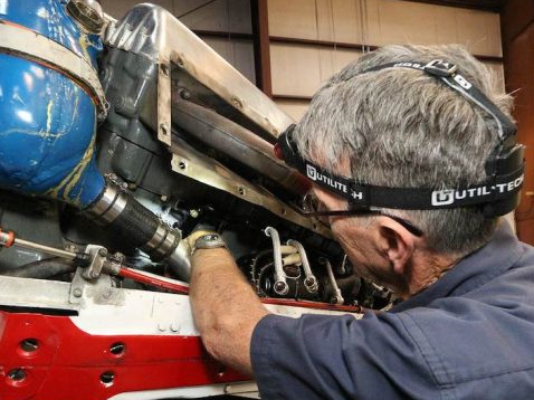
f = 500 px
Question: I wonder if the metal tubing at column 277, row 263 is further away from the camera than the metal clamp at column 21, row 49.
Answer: yes

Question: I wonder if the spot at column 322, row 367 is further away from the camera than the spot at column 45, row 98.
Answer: no

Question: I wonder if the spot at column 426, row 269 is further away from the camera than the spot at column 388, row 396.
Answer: yes

